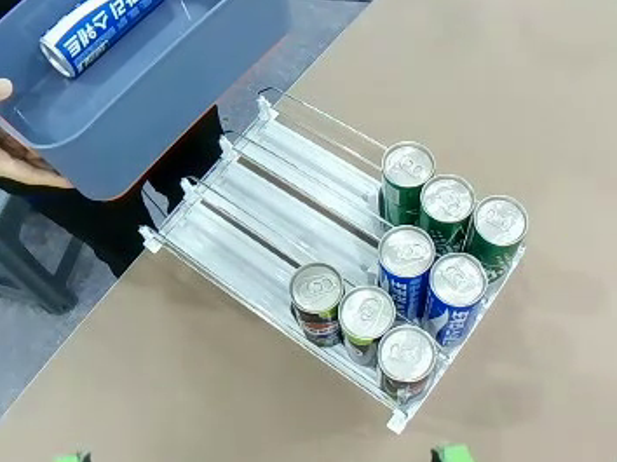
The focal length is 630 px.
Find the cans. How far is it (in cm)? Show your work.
Pixel: (410, 281)
Edges: (378, 266), (427, 278)
Size in the image = sqrt((427 - 378)^2 + (278 - 266)^2) = 50 px
Real size ≈ 4.5 cm
Distance = focal length * real size / size in the image = 630 * 4.5 / 50 = 56.7 cm
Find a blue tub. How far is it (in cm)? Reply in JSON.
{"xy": [211, 18], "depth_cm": 47.9}
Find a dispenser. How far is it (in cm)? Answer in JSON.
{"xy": [279, 192], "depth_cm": 75.6}
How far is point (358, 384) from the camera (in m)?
0.65
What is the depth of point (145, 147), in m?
0.53
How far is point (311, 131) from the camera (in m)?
0.79
